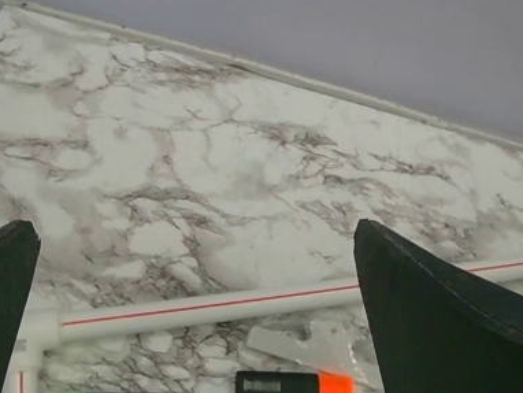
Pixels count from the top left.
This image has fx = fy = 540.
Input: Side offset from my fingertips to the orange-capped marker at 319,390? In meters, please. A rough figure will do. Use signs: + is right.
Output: 0.09
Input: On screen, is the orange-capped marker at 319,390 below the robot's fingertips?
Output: yes
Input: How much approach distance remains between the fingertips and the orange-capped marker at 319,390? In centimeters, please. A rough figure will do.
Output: 7
